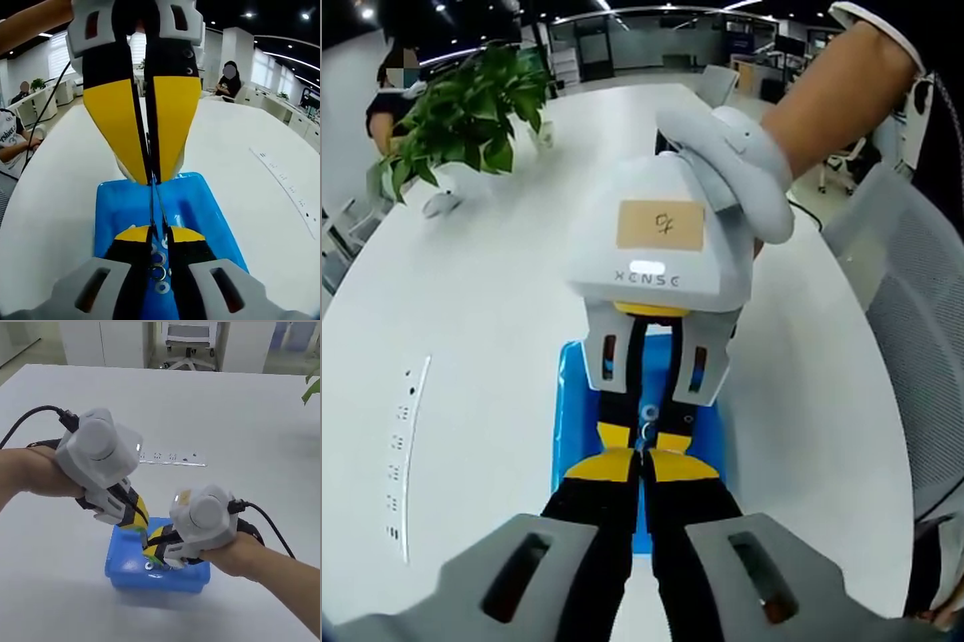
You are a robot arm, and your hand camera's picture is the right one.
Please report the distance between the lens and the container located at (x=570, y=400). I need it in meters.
around 0.219m
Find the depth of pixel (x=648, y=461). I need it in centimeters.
around 10.4cm
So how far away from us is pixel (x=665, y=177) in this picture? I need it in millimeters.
around 80mm
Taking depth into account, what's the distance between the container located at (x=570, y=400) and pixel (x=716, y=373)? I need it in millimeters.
around 127mm
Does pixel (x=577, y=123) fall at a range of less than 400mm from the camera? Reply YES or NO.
NO
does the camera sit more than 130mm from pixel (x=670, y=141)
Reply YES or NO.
NO
